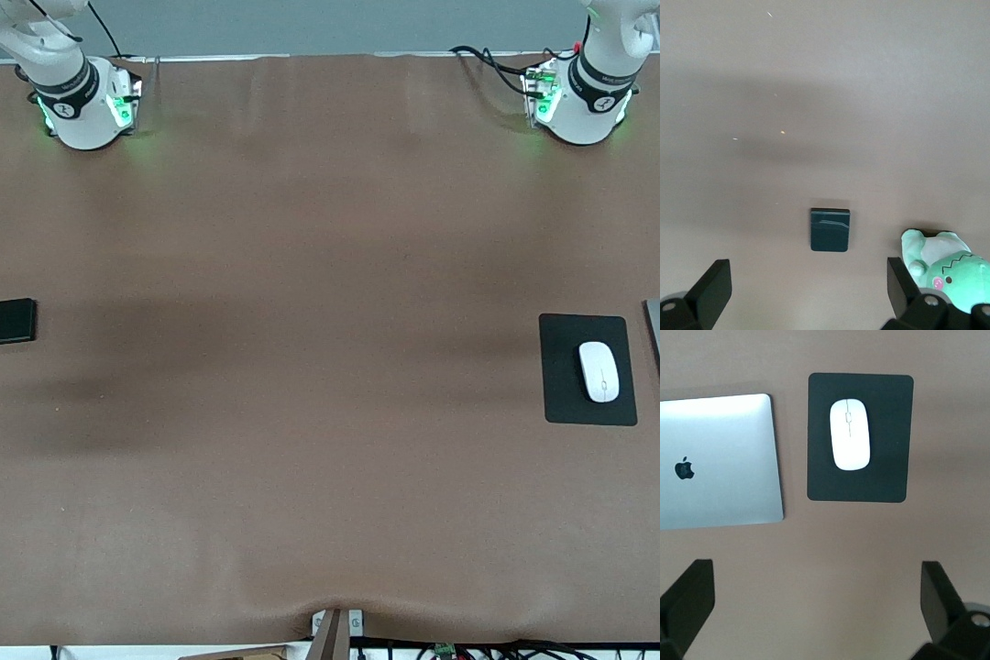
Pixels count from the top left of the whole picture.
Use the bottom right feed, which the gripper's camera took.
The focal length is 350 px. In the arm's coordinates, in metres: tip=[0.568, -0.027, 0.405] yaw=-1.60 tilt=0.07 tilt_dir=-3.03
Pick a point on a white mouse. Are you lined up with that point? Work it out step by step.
White mouse: at (850, 434)
Spot straight below the gripper: (830, 443)
Error right in the picture ≈ 0.031 m
Error up in the picture ≈ 0.018 m
Picture right, in the arm's axes = (cos(yaw), sin(yaw)) = (cos(-1.60), sin(-1.60)) = (-0.029, -1.000)
Picture up, in the arm's axes = (-sin(yaw), cos(yaw)) = (1.000, -0.029)
Move = error right · picture right + error up · picture up = 0.031 · (-0.029, -1.000) + 0.018 · (1.000, -0.029) = (0.017, -0.032) m
New position = tip + move = (0.568, -0.027) + (0.017, -0.032) = (0.585, -0.059) m
Distance to move = √(0.017² + (-0.032)²) = 0.036 m
Lined up (within 0.02 m)? 0.036 ≥ 0.02, so no
